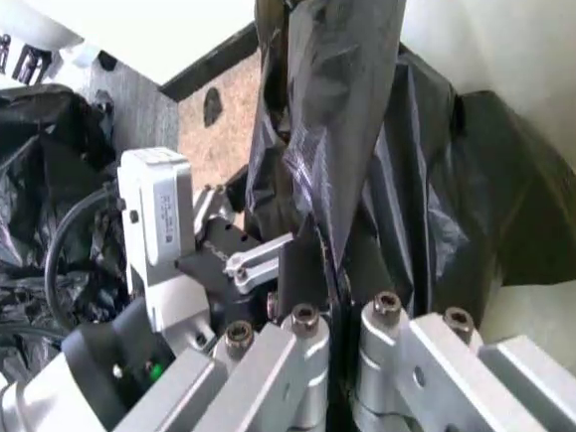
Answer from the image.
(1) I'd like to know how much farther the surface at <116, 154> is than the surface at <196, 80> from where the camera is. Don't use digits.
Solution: twenty-one centimetres
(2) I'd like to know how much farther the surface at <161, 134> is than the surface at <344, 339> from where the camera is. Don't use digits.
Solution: seventy-three centimetres
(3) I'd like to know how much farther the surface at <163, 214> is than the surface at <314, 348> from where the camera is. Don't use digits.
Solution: nine centimetres
